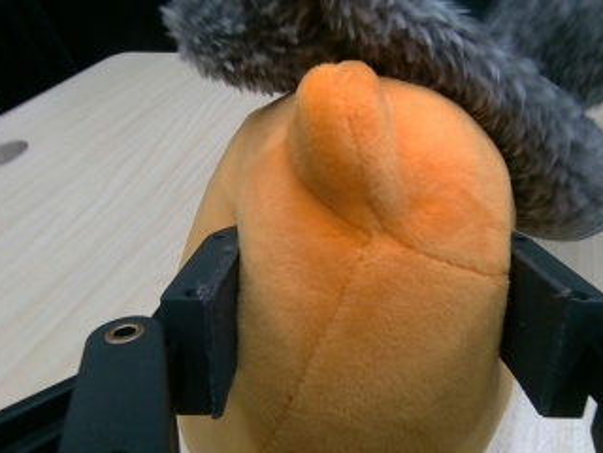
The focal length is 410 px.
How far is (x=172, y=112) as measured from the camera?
0.418 metres

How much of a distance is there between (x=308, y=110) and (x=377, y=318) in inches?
1.51

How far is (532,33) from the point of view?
4.58 inches

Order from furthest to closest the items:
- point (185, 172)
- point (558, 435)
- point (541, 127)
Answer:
point (185, 172) → point (558, 435) → point (541, 127)

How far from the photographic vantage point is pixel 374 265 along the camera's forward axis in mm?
72

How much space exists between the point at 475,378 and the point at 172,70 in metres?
0.517

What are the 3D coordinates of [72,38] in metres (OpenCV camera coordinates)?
(-0.725, -0.596, 1.340)

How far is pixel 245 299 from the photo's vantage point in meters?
0.080

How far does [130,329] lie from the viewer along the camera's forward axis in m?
0.066

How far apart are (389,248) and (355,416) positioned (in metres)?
0.030

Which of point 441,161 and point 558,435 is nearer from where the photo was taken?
point 441,161

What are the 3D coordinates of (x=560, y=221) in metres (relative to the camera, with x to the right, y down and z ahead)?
(0.079, -0.001, 0.119)

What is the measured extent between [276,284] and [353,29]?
0.224 feet

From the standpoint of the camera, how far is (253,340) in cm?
7.8

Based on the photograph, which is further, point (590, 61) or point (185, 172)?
point (185, 172)

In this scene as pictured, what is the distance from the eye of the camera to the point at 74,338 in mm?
227

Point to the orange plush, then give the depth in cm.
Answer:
[362,284], 7.2 cm

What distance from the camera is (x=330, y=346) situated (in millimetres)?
72
